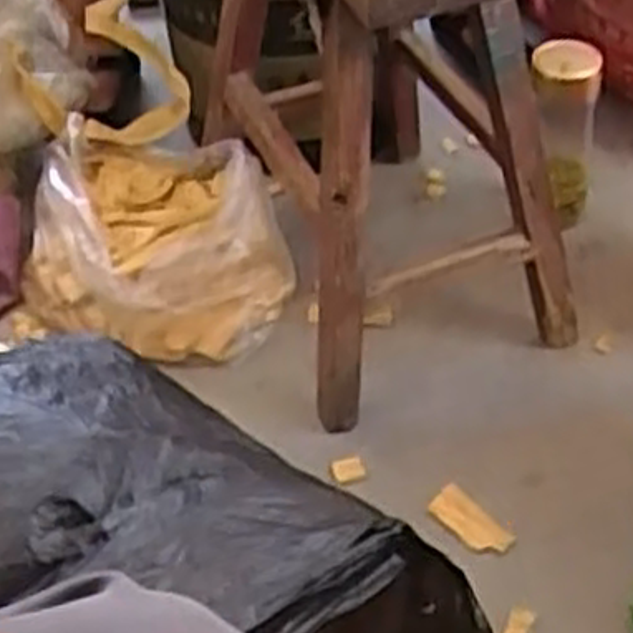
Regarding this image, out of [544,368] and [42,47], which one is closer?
[544,368]

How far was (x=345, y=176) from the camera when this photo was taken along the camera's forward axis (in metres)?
0.949

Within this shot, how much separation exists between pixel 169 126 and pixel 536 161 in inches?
17.46

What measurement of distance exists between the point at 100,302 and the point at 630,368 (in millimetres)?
508

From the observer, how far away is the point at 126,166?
4.207 feet

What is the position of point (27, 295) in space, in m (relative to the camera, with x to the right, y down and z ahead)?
(-0.289, -0.021, 1.204)

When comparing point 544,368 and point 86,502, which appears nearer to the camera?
point 86,502

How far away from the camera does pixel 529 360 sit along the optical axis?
114.5 cm

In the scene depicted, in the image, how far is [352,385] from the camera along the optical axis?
1056 millimetres

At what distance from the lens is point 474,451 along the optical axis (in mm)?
1009

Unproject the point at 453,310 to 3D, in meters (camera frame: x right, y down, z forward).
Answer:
(0.130, -0.006, 1.126)

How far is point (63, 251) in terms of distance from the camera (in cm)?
115.7

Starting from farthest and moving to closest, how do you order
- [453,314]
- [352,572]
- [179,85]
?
[179,85], [453,314], [352,572]

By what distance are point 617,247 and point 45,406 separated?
0.706m

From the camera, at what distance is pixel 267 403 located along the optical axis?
1.103 metres

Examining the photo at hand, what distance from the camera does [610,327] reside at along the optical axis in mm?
1198

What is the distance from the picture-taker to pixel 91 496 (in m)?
0.687

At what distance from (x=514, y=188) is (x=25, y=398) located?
1.654 ft

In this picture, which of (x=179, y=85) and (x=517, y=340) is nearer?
(x=517, y=340)

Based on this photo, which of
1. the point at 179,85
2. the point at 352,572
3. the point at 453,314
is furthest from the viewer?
the point at 179,85

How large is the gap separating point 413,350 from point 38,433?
20.73 inches

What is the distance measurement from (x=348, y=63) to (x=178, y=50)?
496 millimetres

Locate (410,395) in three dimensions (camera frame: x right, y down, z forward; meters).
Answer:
(0.091, 0.076, 1.148)
